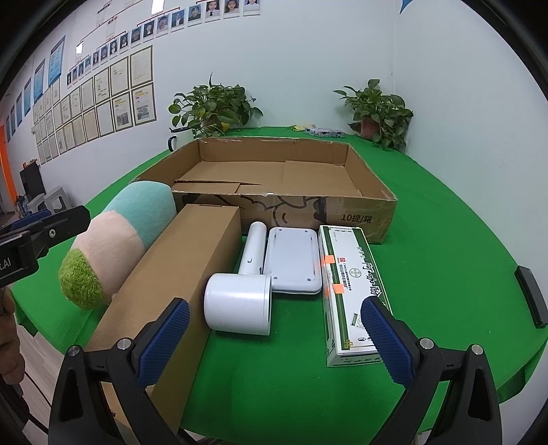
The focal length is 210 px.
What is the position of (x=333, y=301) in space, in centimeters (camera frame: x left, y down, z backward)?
(-6.3, 7.0, -21.4)

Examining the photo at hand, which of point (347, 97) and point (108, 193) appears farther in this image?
point (347, 97)

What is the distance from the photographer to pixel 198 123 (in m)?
0.982

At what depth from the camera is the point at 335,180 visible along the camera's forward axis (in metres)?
0.519

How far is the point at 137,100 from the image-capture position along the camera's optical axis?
3.896 feet

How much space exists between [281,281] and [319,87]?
1.342m

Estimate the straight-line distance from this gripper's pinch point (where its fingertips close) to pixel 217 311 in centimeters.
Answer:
9.1

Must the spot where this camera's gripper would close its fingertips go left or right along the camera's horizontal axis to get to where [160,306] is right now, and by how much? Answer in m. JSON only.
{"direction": "left", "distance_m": 0.109}

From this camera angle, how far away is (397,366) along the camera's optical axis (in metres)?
0.064

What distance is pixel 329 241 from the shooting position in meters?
0.289

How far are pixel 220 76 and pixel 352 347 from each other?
1561 millimetres

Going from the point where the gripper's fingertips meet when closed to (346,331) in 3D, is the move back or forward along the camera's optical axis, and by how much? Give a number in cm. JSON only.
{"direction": "forward", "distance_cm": 5.6}

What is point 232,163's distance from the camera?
62.5 centimetres

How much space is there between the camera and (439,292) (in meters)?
0.251

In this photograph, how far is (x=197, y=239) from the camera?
0.251 m

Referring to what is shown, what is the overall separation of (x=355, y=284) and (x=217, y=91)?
130.8 cm

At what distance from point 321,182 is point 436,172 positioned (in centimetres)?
60.2

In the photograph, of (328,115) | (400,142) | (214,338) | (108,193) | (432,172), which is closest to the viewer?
(214,338)

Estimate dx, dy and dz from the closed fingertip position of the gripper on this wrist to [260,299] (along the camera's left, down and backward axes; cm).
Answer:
(1.4, 2.2, -6.4)

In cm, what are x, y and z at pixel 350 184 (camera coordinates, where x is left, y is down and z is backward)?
(-19.5, -13.2, -50.4)

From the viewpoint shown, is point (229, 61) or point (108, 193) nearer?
point (108, 193)

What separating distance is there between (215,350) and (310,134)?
1.138 metres

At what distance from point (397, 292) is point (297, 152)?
0.502 meters

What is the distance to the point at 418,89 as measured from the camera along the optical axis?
68.0cm

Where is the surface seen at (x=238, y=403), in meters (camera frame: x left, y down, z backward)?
(0.035, 0.165, -0.159)

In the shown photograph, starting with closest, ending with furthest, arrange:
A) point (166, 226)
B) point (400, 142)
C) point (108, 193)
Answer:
1. point (166, 226)
2. point (108, 193)
3. point (400, 142)
